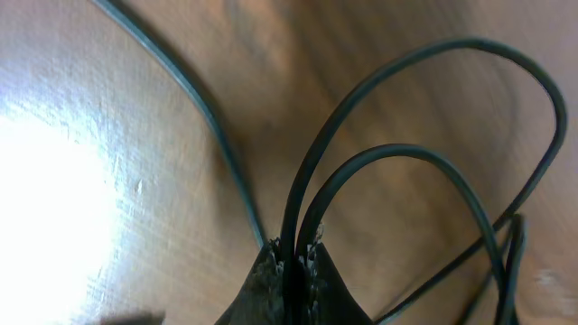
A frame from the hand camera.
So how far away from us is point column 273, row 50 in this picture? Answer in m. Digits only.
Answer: 0.128
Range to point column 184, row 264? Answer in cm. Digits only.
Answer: 13.9
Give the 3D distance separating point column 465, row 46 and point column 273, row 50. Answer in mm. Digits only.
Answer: 112
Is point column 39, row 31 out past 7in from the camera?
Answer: no
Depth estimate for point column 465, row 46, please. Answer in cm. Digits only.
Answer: 16.2
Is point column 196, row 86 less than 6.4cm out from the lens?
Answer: no
